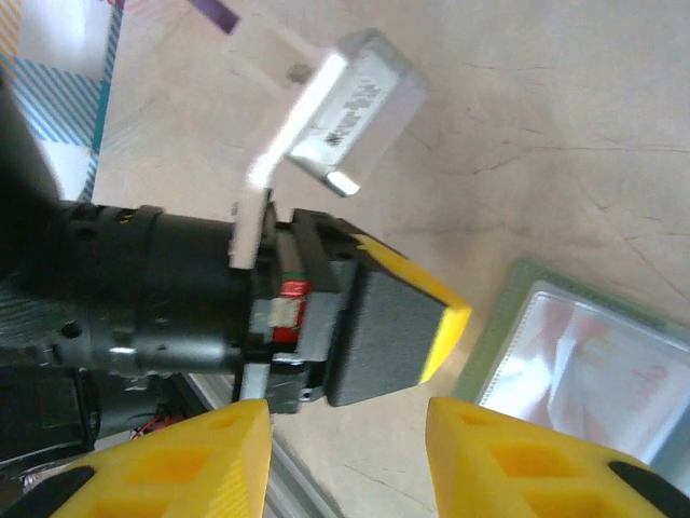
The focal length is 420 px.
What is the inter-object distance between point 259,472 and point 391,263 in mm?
98

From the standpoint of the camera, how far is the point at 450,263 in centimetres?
21.0

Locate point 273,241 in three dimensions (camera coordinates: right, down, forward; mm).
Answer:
(-23, -7, 145)

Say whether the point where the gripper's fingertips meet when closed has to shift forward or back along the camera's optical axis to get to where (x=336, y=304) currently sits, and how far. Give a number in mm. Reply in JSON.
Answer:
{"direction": "forward", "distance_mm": 26}

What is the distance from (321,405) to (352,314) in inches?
5.70

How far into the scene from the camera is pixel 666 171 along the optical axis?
0.152m

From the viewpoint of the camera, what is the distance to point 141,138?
433 mm

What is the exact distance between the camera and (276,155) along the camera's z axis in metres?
0.118

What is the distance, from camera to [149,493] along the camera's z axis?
0.058 metres

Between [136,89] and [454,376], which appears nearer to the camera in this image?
[454,376]

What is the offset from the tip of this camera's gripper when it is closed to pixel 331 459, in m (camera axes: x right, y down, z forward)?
(-0.007, 0.091, 0.176)

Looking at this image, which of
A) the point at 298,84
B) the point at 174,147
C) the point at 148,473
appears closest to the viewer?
the point at 148,473

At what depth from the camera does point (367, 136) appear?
0.410 ft

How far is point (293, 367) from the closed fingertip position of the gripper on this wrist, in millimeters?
36

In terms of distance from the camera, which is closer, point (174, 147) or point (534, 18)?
point (534, 18)

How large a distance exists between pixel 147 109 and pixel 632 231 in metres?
0.426

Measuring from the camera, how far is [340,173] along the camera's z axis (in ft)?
0.418

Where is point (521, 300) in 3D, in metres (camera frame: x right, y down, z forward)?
(0.081, 0.018, 0.188)

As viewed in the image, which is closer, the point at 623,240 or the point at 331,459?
the point at 623,240

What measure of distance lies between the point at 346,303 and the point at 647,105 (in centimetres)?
13.3

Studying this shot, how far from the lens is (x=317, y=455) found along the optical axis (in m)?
0.277

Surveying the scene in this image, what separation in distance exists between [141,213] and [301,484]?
22.7 centimetres

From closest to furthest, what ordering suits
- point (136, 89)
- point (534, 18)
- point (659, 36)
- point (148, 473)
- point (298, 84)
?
point (148, 473) < point (298, 84) < point (659, 36) < point (534, 18) < point (136, 89)

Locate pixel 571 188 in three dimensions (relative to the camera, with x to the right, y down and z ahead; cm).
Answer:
(9.5, -3.0, 17.3)

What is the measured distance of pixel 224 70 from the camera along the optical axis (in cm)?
33.2

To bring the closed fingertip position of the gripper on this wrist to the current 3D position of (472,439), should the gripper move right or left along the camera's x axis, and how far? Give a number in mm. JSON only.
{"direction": "right", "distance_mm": 21}

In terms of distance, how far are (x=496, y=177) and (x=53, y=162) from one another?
22.15 inches
